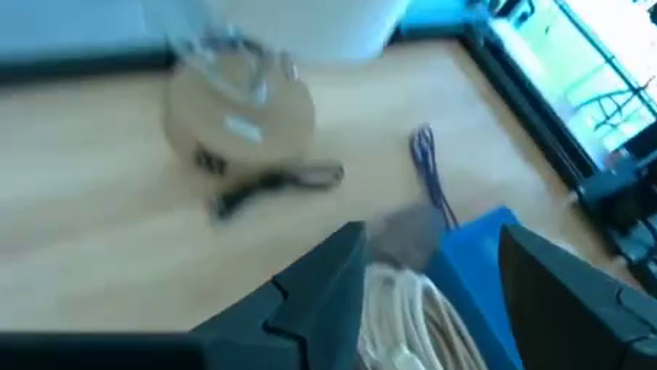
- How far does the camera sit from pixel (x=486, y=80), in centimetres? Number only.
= 70.9
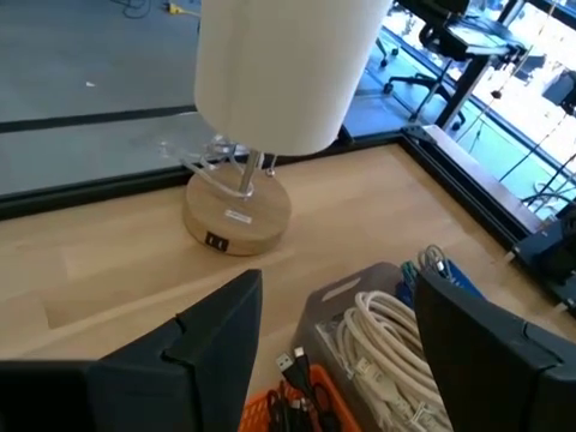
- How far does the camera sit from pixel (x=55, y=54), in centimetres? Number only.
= 206.4
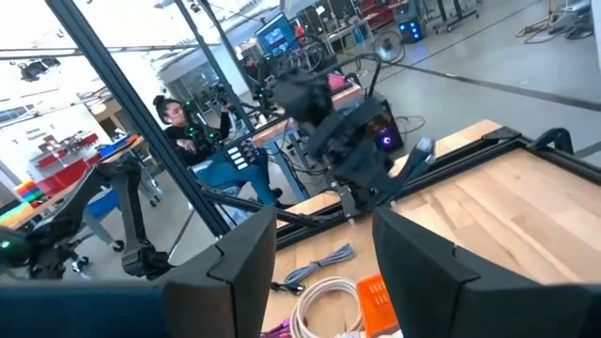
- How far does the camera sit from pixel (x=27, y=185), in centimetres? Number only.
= 323.8
